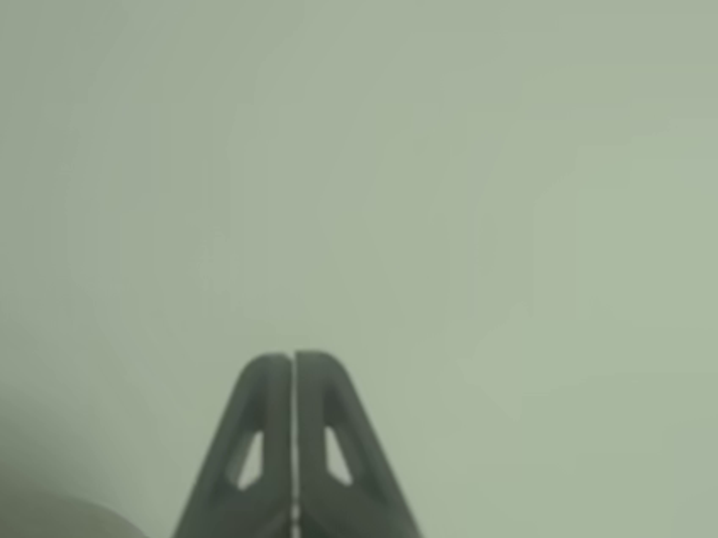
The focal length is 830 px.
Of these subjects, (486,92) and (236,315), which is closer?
(486,92)

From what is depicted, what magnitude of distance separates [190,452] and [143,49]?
42.9 cm

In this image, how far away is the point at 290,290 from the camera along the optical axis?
753 mm

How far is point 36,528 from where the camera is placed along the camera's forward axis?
0.71 meters

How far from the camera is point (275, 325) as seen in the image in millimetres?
773

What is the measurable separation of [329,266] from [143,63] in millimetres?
233

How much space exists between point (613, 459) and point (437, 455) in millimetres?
181

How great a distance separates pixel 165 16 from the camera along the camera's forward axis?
62.2 centimetres

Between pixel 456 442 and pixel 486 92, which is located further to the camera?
pixel 456 442

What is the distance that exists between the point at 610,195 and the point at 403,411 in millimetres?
291

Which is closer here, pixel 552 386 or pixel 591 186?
pixel 591 186

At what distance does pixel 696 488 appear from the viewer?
34.64 inches

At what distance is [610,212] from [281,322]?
0.30 m

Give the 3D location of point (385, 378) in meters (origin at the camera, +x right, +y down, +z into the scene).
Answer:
(0.027, 0.107, 0.805)

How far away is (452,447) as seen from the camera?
855 mm

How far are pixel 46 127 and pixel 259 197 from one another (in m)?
0.18

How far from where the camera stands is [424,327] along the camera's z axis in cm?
77.6

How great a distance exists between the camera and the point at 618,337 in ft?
2.56

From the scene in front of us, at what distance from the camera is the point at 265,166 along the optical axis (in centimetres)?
68.8

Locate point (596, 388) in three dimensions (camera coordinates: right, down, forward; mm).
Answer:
(232, 117, 812)

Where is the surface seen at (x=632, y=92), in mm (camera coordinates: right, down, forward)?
(211, -136, 657)
